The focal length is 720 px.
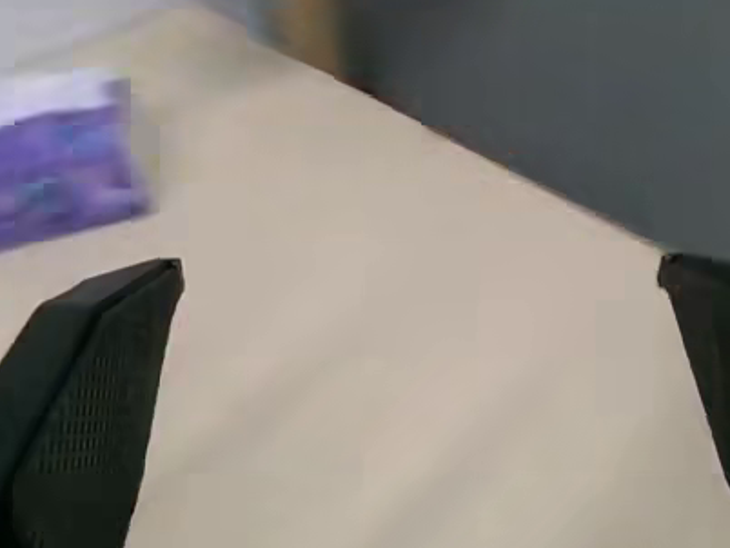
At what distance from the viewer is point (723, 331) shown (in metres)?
0.09

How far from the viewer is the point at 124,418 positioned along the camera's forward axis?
82 mm

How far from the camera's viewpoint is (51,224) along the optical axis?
45.9 centimetres

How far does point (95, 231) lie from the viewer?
0.47 metres

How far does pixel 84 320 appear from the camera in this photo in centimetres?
7.7

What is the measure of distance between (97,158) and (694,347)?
0.41 metres

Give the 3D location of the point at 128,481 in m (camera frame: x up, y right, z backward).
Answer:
(-0.024, -0.027, -0.083)

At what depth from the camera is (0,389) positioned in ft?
0.22

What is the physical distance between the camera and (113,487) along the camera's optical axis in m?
0.08

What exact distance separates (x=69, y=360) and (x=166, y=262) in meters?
0.03

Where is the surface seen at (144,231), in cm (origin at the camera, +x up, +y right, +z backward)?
(2.8, -14.4, -46.5)

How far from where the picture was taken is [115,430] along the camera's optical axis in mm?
80

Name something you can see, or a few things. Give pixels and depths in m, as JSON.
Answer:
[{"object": "small purple tissue packet", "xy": [42, 166], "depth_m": 0.432}]
